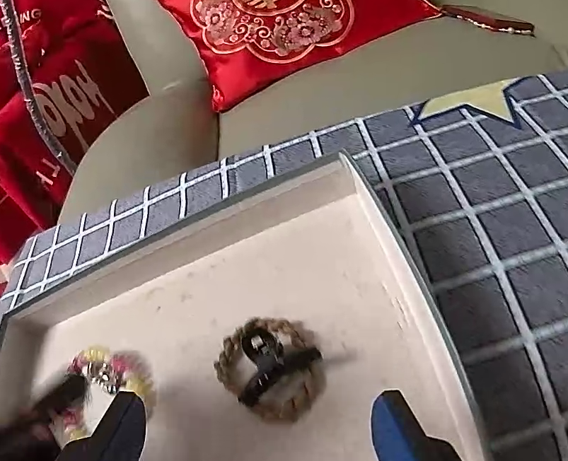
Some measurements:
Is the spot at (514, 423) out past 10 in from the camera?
No.

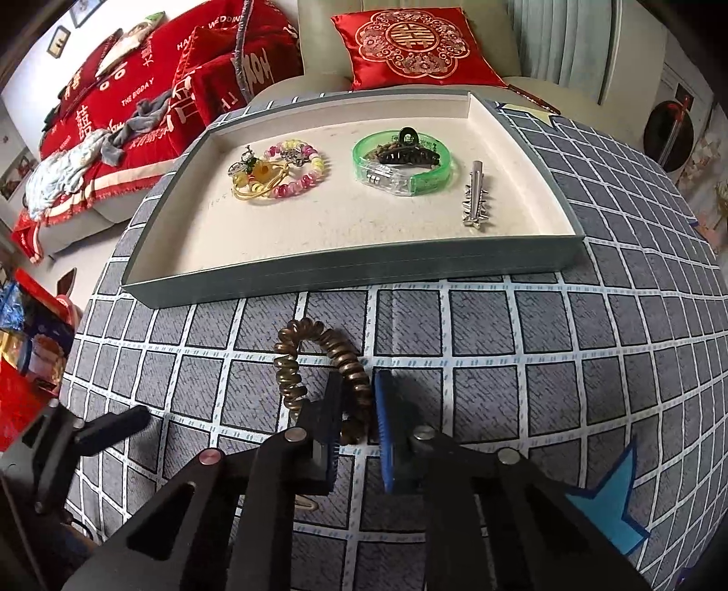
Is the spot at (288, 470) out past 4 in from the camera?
No.

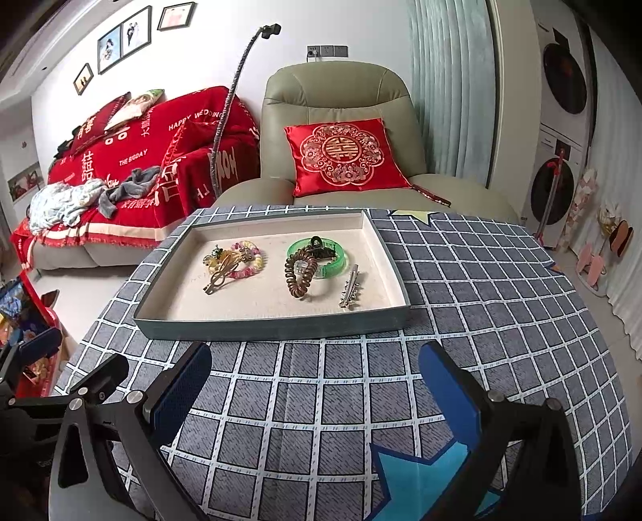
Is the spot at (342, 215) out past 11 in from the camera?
Yes.

